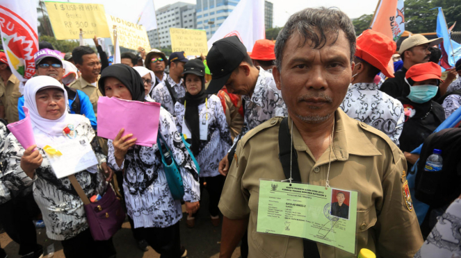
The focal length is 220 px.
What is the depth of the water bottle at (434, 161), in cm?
172.6
